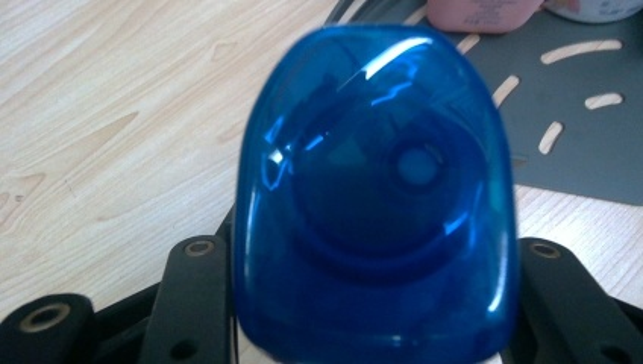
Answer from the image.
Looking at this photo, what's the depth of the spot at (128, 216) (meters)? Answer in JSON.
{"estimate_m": 0.208}
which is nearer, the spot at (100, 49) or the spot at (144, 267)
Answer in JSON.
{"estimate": "spot at (144, 267)"}
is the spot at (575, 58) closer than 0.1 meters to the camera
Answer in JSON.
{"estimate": false}
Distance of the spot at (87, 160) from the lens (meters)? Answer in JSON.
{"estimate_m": 0.219}
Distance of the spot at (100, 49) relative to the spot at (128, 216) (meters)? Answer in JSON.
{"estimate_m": 0.130}
